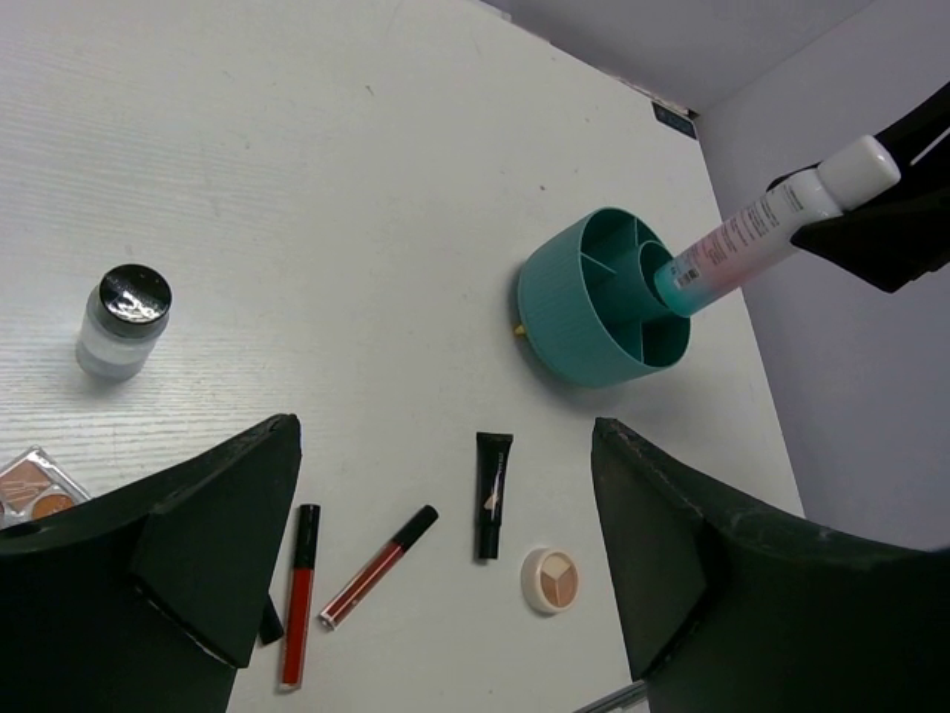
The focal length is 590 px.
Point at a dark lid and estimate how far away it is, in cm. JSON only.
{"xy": [134, 303], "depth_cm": 26.0}
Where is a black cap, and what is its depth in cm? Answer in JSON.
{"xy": [426, 516], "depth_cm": 41.1}
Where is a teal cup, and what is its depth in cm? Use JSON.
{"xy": [598, 326], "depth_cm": 45.8}
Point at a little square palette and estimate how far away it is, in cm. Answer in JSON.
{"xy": [37, 490], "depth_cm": 29.0}
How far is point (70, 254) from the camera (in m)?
0.331
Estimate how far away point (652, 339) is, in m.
0.519
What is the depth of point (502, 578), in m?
0.446
